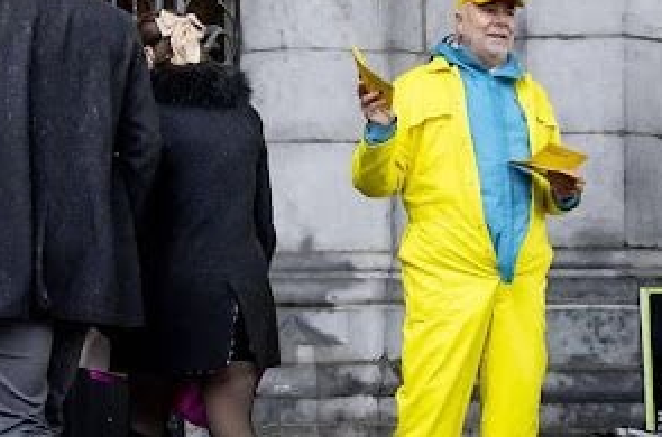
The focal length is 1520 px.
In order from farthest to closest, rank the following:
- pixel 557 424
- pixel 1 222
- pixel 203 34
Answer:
pixel 557 424
pixel 203 34
pixel 1 222

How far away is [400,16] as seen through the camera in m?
7.55

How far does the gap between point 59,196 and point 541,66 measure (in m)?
3.14

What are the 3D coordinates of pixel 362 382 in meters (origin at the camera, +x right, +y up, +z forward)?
(0.15, -0.78, 7.25)

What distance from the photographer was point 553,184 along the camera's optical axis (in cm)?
545

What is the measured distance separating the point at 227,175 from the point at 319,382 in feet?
8.20

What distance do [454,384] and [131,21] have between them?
1.75 metres

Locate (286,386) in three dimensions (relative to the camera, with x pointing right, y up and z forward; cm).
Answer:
(-21, -79, 721)

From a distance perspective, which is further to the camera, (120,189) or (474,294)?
(474,294)

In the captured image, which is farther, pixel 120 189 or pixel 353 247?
pixel 353 247

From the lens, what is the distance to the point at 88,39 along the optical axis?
14.5 ft

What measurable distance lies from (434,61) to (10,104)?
6.05ft

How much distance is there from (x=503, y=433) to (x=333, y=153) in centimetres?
233

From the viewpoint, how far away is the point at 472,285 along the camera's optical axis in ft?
17.6

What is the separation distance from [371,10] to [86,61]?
10.6 feet

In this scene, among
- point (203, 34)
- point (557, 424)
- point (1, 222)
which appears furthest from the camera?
point (557, 424)

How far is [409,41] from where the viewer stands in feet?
24.8

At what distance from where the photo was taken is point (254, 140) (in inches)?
198

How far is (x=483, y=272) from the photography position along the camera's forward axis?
213 inches

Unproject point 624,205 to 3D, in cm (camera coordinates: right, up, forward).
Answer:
(134, 6, 685)

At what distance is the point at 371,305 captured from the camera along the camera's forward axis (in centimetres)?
732

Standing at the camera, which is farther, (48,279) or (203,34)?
(203,34)

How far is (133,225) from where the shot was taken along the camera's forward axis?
4.59 meters
